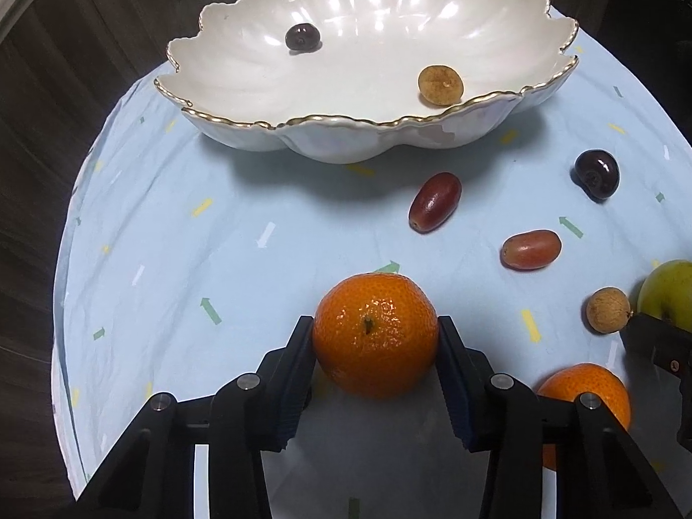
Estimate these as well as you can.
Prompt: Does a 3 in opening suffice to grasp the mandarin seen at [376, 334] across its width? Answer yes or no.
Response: yes

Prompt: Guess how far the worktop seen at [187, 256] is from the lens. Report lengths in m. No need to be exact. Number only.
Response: 0.15

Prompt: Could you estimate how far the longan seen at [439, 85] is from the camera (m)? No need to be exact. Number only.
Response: 0.16

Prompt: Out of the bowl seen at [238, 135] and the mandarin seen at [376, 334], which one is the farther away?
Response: bowl

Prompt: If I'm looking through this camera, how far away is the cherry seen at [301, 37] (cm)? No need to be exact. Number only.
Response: 21

